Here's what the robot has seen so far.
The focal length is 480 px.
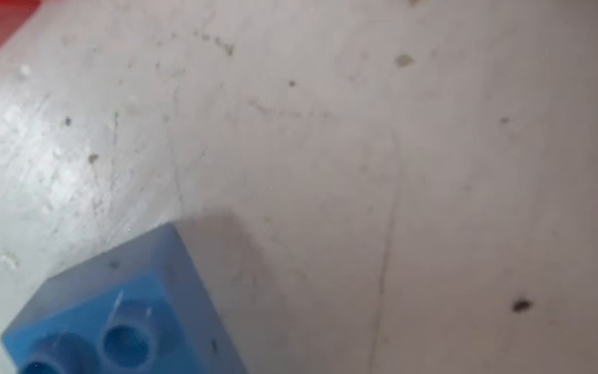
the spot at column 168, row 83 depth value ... 82 mm
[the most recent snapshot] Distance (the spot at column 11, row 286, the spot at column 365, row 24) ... 83 mm
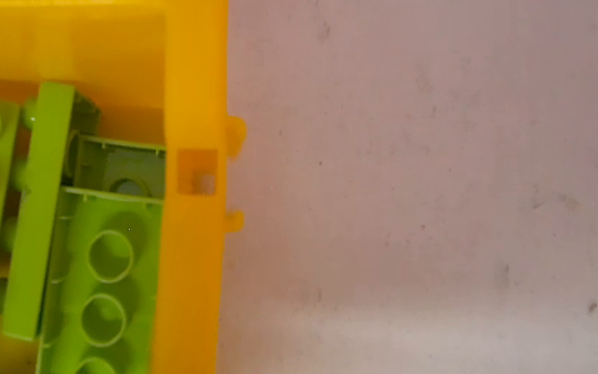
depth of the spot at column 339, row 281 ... 154 mm
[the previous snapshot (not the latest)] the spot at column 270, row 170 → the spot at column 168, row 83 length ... 23 mm
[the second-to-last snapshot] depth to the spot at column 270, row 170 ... 87 mm
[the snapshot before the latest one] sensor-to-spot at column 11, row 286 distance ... 90 mm
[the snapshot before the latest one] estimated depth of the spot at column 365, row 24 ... 82 mm
